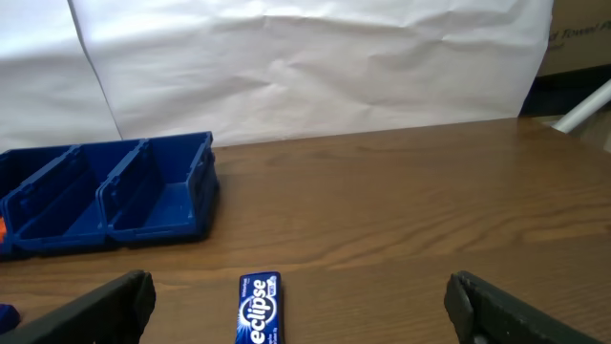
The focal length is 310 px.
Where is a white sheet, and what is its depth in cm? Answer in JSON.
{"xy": [305, 67], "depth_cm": 56.4}
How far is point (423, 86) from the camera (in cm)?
60.5
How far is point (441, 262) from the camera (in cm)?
32.7
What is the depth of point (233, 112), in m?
0.591
